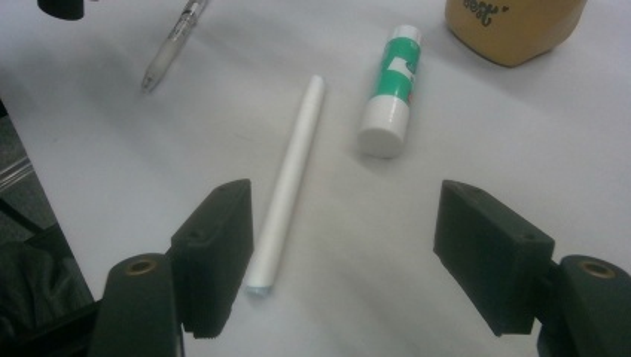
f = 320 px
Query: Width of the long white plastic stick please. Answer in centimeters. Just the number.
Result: 1.3
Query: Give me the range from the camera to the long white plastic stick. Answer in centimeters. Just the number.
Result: 18.0
